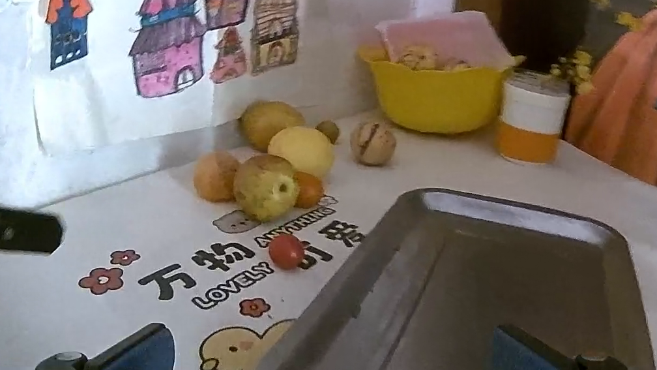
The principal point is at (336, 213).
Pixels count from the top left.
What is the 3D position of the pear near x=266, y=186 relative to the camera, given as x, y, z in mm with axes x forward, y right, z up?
(363, -49, 18)
